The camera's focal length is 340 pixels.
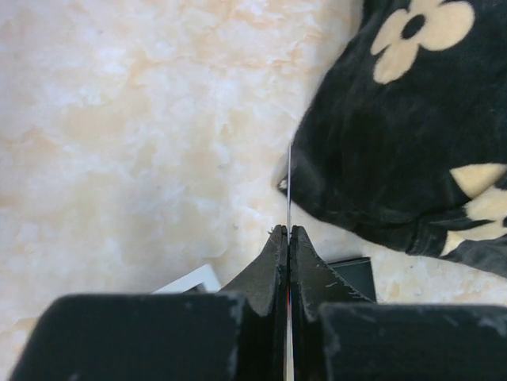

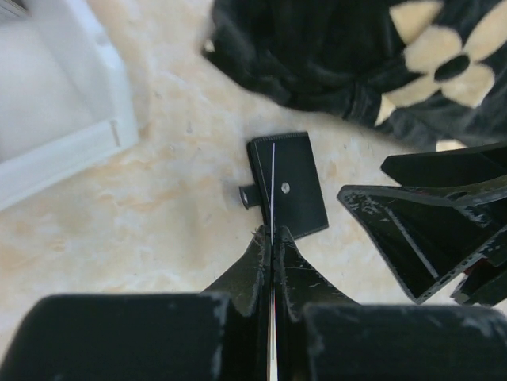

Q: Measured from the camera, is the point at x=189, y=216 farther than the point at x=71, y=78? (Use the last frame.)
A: yes
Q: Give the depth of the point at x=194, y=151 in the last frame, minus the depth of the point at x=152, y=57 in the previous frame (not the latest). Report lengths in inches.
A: -1.9 inches
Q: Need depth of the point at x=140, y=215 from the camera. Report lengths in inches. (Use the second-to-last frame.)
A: approximately 12.9 inches
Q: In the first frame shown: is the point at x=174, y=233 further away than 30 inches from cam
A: no
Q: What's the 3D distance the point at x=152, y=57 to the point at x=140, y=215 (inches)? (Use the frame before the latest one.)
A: approximately 6.3 inches
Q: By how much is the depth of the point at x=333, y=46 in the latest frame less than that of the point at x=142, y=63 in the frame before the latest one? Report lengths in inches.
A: 1.9 inches
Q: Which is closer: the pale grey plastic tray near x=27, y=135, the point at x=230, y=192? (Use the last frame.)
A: the pale grey plastic tray near x=27, y=135
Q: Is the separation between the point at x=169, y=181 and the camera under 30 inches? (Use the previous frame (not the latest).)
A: yes
